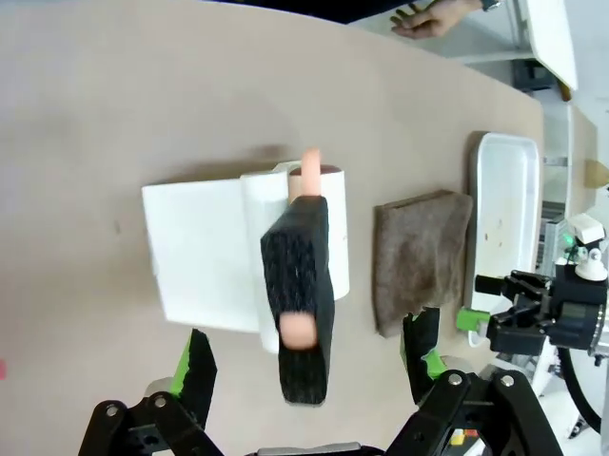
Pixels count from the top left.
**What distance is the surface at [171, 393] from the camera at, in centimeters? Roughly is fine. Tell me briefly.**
Depth: 10 centimeters.

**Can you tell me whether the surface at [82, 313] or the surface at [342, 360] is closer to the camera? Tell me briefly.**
The surface at [82, 313] sits closer.

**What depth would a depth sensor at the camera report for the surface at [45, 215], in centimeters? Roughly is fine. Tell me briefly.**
The surface at [45, 215] sits about 18 centimeters away.

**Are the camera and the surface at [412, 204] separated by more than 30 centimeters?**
Yes

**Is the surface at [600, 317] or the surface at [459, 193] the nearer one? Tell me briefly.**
Looks like the surface at [600, 317].

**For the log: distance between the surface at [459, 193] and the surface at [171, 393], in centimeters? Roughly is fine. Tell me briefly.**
Close to 42 centimeters.

